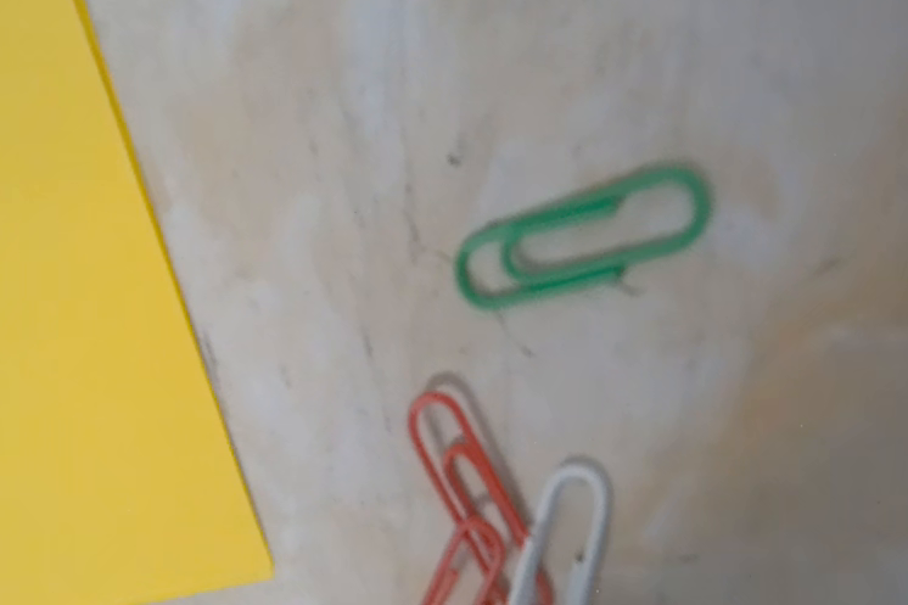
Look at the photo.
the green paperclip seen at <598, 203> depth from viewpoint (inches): 3.2
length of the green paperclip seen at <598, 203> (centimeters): 2.8
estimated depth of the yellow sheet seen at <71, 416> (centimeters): 13.9
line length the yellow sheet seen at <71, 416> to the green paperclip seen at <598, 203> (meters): 0.099
